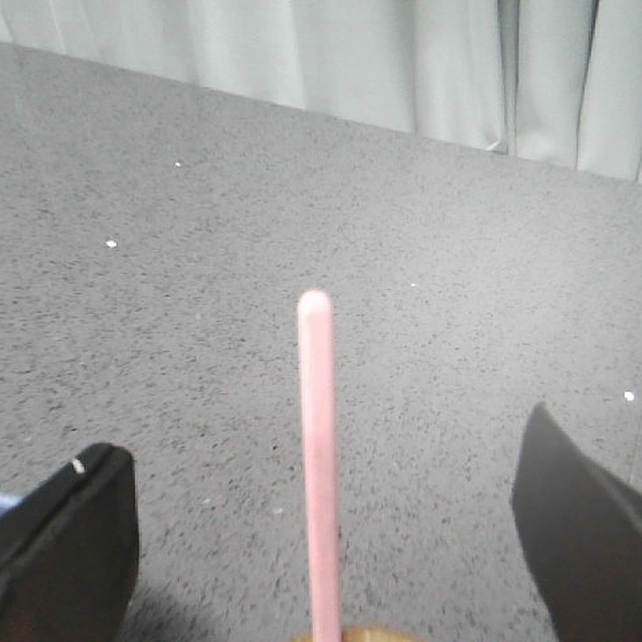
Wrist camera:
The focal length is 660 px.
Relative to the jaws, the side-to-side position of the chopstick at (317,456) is 0.1 cm left.
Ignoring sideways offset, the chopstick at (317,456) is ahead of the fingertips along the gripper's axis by 3.6 cm.
